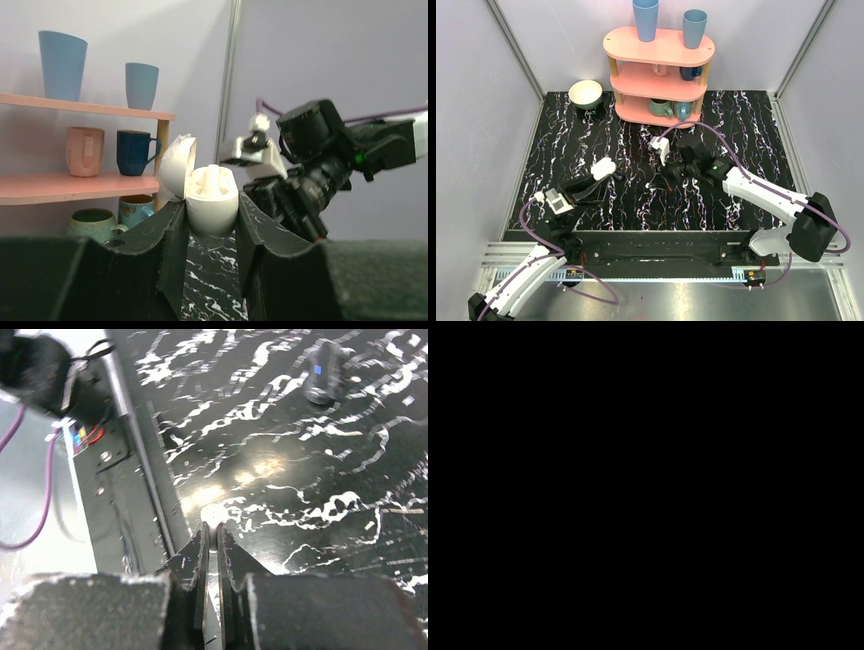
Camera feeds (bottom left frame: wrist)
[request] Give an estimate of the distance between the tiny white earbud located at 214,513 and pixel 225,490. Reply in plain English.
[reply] The vector from the tiny white earbud located at 214,513 to pixel 225,490 has a length of 19.4 cm.
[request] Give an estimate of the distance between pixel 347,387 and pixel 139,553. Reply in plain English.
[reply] The vector from pixel 347,387 to pixel 139,553 has a length of 33.9 cm.
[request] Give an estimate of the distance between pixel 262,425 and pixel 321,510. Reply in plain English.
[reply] The vector from pixel 262,425 to pixel 321,510 has a length of 12.7 cm.
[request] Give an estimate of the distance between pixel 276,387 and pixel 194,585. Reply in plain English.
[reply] The vector from pixel 276,387 to pixel 194,585 has a length of 31.3 cm.
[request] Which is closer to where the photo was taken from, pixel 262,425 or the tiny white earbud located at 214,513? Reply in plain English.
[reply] When pixel 262,425 and the tiny white earbud located at 214,513 are compared by distance to the camera, the closer is the tiny white earbud located at 214,513.
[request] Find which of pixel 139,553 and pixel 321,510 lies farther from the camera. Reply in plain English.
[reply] Comparing how far pixel 139,553 and pixel 321,510 are from the camera, the farther is pixel 139,553.
